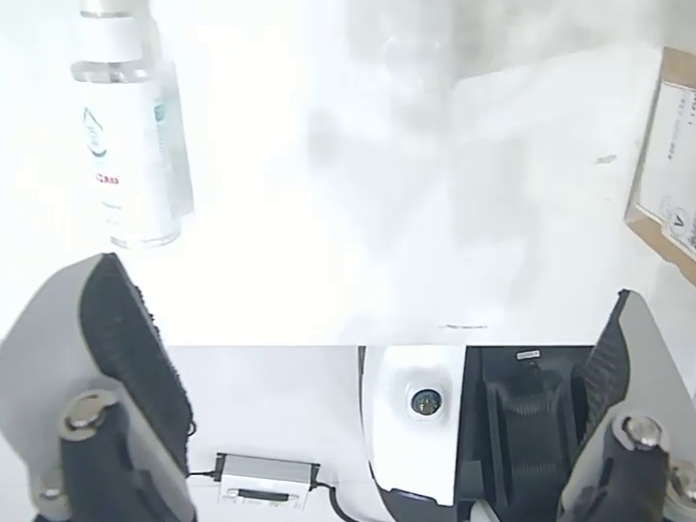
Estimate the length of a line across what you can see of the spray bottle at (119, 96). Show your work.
Physical size ≈ 3.9 cm
Edge pixels: (80, 104), (164, 88)
Apparent size = √((164 - 80)² + (104 - 88)²) = 86 px
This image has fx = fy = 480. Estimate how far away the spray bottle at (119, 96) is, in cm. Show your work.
Depth = focal length × physical size / apparent size = 480 × 3.9 / 86 = 21.8 cm
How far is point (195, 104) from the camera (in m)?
0.259
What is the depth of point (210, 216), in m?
0.294
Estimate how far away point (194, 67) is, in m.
0.248
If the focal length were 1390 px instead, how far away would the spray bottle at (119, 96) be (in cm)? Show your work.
Depth = focal length × physical size / apparent size = 1390 × 3.9 / 86 = 63.0 cm
